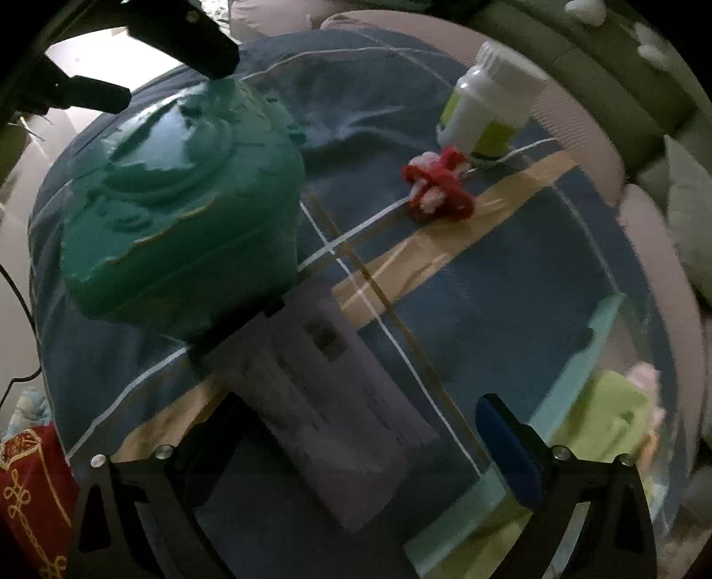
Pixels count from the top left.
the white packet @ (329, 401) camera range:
4 inches
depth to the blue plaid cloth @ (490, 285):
6 inches
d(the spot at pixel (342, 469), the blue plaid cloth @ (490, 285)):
5 inches
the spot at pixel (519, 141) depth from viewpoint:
8 inches
